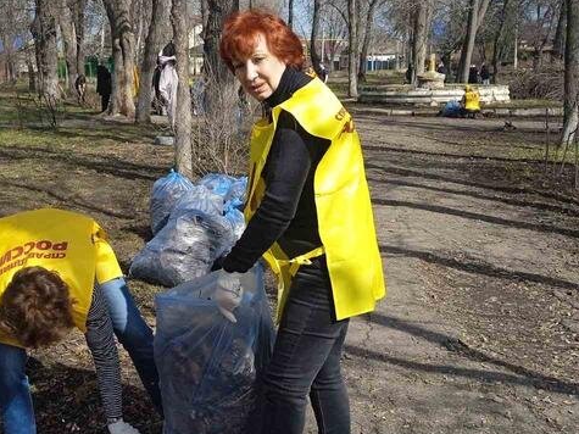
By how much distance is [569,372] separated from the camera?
3.67m

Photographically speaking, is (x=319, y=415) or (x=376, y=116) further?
(x=376, y=116)

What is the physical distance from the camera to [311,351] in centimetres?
214

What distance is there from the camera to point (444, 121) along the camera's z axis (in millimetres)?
17325

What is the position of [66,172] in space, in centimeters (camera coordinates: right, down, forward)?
(-278, -55, 894)

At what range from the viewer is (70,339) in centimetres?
368

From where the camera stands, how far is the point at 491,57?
44371 mm

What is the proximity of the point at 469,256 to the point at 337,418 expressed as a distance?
3.53m

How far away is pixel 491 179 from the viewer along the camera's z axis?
9.05 meters

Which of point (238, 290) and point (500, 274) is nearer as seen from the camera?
point (238, 290)

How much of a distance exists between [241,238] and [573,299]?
331 centimetres

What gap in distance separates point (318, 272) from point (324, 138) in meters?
0.38

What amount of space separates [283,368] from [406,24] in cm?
3617

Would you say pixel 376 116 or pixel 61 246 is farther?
pixel 376 116

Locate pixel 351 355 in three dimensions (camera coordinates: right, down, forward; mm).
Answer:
(307, 696, 3767)

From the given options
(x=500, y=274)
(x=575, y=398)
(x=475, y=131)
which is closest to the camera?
(x=575, y=398)

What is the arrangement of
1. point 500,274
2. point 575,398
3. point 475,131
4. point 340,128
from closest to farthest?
point 340,128 → point 575,398 → point 500,274 → point 475,131

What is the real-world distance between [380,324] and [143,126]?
1065 cm

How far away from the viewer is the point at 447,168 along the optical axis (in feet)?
32.6

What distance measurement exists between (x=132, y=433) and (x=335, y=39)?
5896cm

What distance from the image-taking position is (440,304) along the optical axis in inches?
181

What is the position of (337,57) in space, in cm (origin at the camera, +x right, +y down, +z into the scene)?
(457, -1556, 7251)

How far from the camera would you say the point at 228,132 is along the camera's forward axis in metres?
7.51
